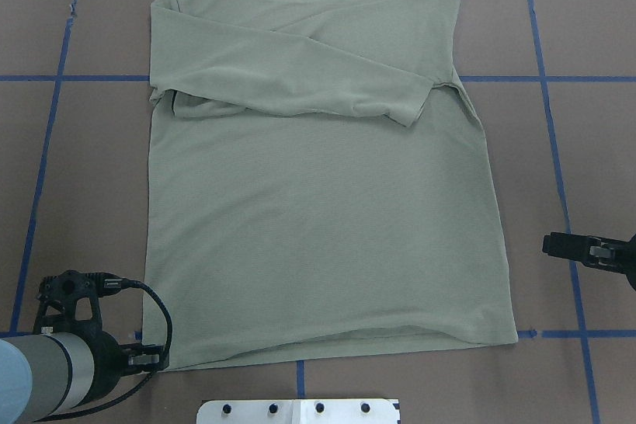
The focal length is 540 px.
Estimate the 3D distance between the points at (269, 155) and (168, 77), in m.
0.200
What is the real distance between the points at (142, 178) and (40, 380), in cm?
40.2
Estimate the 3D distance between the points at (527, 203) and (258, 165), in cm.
41.6
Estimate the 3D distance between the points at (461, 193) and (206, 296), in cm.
40.6
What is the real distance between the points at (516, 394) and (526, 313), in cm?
10.9
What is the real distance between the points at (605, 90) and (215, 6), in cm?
67.0
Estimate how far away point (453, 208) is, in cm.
82.2
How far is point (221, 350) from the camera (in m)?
0.739
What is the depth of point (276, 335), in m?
0.738
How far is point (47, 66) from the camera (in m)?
0.900
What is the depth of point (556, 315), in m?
0.767
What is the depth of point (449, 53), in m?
0.903
